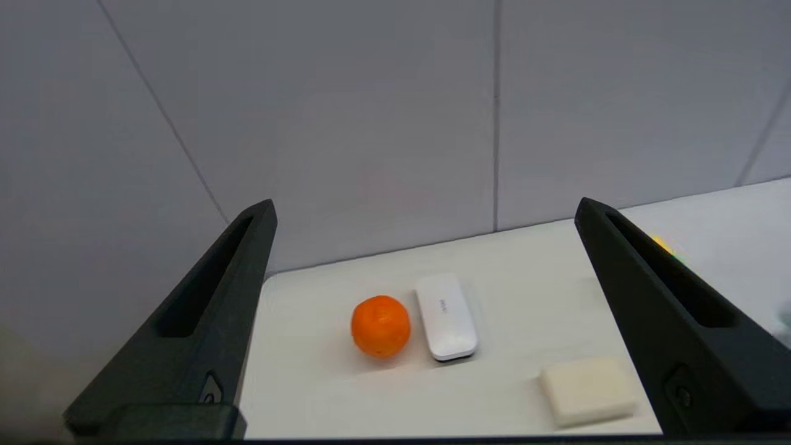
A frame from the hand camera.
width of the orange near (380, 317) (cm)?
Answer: That'd be about 7.3 centimetres.
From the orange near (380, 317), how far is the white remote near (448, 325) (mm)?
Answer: The distance is about 91 millimetres.
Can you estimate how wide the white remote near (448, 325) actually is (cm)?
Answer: Close to 6.2 centimetres.
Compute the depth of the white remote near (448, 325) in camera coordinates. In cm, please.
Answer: That's 51.0 centimetres.
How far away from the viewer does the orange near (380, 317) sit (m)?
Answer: It's roughly 0.488 metres from the lens.
